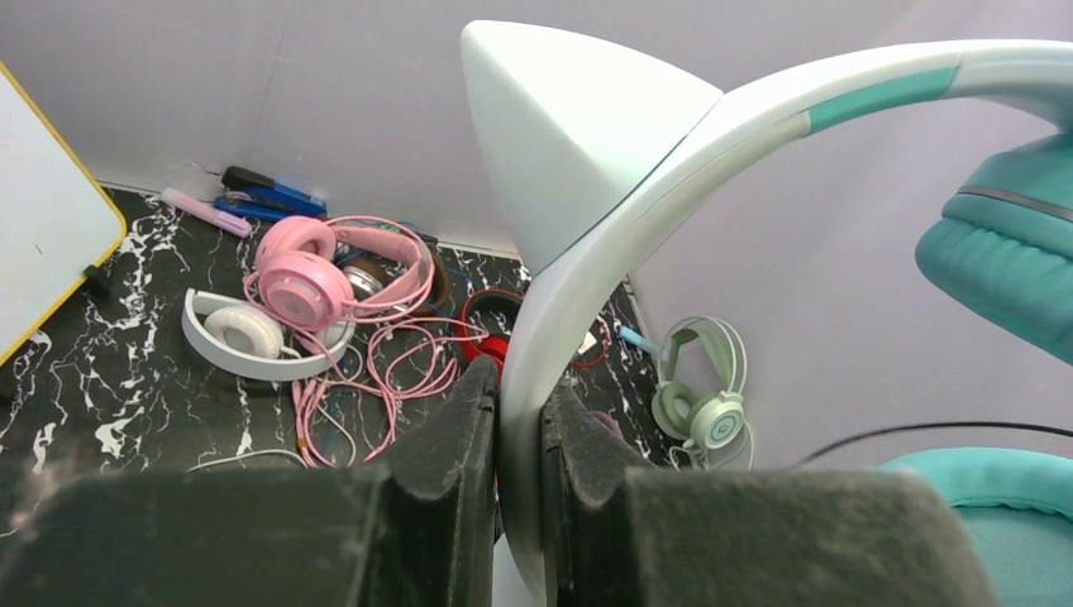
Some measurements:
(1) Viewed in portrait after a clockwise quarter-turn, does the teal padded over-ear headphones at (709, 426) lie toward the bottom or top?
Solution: Bottom
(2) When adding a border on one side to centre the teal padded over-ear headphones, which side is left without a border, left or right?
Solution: Left
